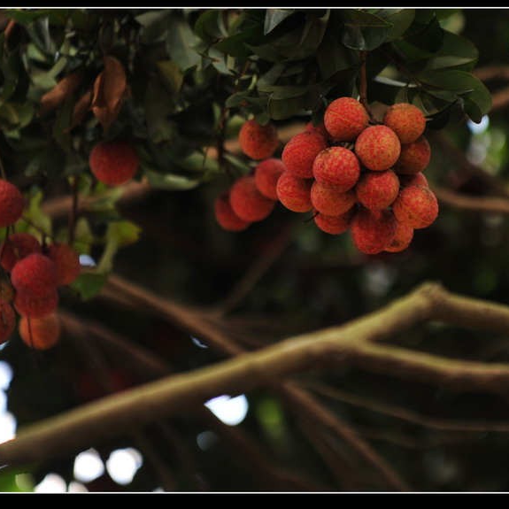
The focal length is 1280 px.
Operator: Any idea how wide the lychee bunch at pixel (360, 174) is, in cm? Spell it out.
Robot: ten centimetres
Operator: Estimate the distance between the camera and the lychee bunch at pixel (360, 174). I need it in cm. Spell it out.
Robot: eighty-five centimetres
